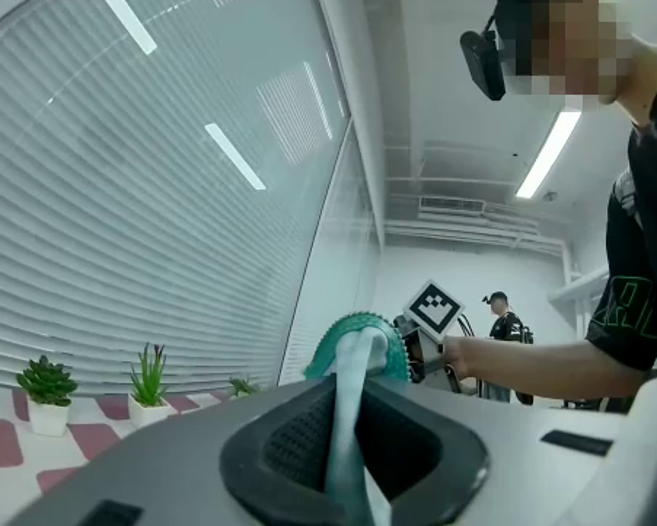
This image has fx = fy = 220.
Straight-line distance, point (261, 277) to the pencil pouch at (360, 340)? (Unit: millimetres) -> Around 649 millimetres
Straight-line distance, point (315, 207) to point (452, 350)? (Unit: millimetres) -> Around 867 millimetres
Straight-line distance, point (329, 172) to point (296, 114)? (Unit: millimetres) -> Around 396 millimetres
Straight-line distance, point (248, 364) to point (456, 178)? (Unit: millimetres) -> Around 2963 millimetres
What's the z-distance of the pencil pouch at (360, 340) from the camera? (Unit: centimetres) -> Around 10.2 centimetres
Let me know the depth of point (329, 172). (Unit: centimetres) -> Around 111.5 centimetres
